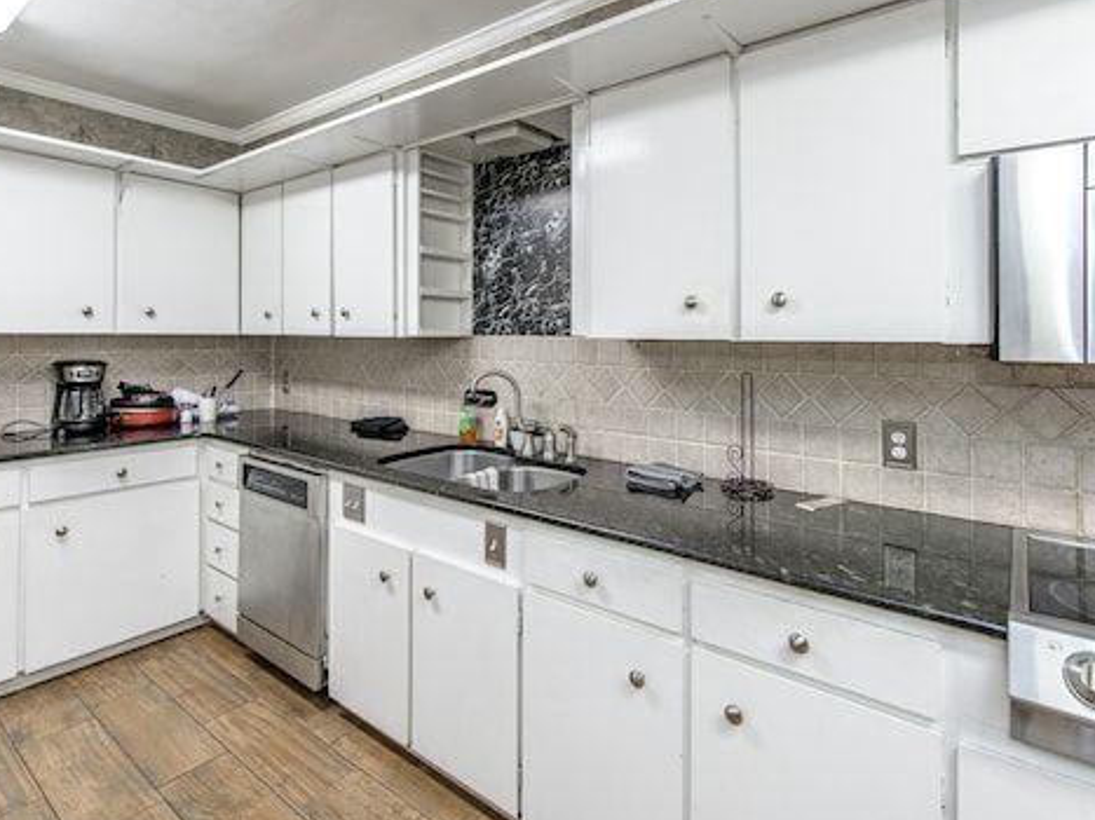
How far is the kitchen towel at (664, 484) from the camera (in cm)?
186.1
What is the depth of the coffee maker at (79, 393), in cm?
280.7
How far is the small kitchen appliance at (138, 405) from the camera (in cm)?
302.3
